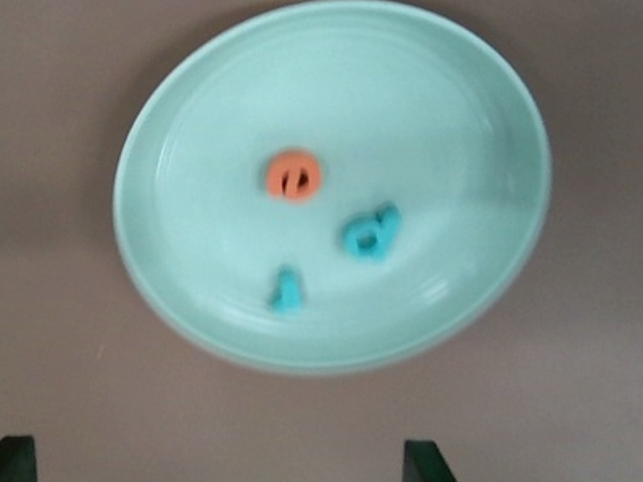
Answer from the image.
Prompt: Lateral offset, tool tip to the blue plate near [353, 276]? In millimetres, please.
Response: right by 59

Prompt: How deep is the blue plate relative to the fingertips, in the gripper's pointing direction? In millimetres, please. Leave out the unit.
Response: 174

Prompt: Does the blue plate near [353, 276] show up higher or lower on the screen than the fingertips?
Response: higher

